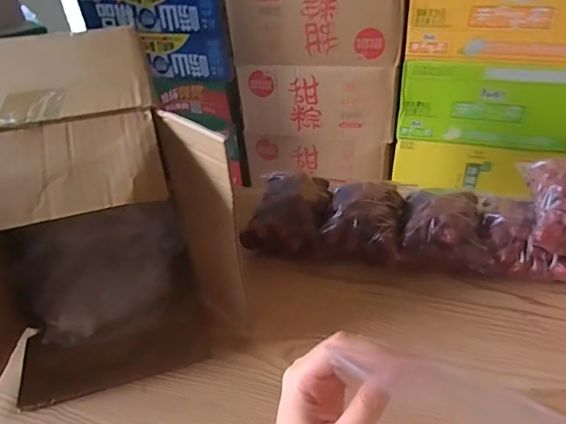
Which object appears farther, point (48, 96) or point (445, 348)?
point (445, 348)

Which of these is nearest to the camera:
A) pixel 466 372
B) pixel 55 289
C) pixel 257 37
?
pixel 466 372

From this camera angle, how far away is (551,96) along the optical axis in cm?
97.5

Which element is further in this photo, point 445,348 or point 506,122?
point 506,122

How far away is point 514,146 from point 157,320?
93.4cm

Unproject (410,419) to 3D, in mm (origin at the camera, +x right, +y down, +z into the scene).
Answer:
(117, 191, 405)

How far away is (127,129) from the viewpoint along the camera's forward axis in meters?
0.399

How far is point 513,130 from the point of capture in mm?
1044

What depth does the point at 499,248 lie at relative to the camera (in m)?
0.535

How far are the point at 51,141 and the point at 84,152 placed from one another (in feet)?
0.100

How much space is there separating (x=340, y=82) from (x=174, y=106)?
49.0 cm

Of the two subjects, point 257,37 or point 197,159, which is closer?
point 197,159

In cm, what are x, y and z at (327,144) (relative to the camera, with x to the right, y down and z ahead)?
(12.0, -18.3, 120.7)

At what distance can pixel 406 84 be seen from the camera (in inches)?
41.43

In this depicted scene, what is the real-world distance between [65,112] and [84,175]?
0.248ft

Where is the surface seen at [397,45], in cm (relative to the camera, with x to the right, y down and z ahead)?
(26.1, -37.8, 100.5)

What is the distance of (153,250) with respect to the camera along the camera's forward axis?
1.785ft

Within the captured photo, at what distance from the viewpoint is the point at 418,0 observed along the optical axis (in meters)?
0.942

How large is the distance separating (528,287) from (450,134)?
62.5cm

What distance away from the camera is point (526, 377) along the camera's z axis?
0.440 metres

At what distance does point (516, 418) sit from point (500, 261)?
0.623 ft

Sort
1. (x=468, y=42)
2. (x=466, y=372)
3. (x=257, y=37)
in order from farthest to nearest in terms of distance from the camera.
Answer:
(x=257, y=37) → (x=468, y=42) → (x=466, y=372)

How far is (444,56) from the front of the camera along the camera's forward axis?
99.3cm
